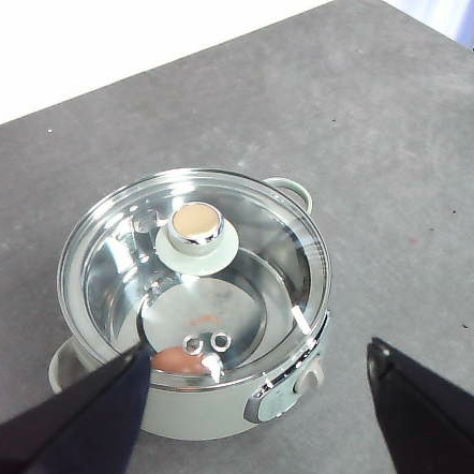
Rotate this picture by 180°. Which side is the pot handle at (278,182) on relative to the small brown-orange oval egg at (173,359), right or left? left
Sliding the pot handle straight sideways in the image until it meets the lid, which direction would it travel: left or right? left
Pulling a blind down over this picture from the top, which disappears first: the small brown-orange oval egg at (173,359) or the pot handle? the pot handle
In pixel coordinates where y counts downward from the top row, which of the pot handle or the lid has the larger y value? the lid
